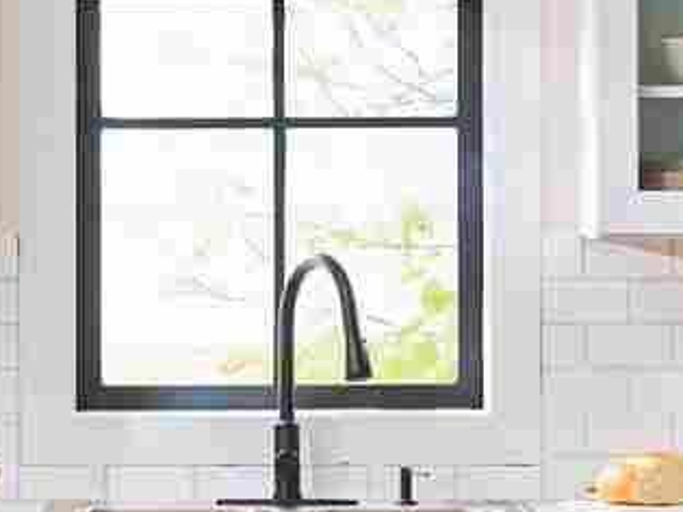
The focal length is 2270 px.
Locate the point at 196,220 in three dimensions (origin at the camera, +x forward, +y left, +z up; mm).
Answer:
(4541, 290, 72)

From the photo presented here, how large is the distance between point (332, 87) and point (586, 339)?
0.76 meters

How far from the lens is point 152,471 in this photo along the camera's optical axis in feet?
14.0

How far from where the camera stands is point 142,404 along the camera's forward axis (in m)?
4.35

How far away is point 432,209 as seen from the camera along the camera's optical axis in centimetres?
460

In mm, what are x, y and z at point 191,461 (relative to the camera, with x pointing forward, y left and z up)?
(4275, 282, -386)

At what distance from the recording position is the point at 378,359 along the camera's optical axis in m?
4.70

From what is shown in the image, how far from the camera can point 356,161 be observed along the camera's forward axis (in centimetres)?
458

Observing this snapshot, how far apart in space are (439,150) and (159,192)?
1.81 feet

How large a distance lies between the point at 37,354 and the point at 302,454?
53 cm

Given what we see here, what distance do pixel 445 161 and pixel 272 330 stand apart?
1.59 feet

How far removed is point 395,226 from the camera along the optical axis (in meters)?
4.72

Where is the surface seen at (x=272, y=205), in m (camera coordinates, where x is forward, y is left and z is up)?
(4.39, 0.13, 0.10)

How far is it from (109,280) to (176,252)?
18cm

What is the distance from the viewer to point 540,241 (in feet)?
14.1

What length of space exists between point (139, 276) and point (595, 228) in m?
0.94

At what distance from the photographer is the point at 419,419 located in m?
4.29

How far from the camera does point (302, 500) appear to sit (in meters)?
4.17
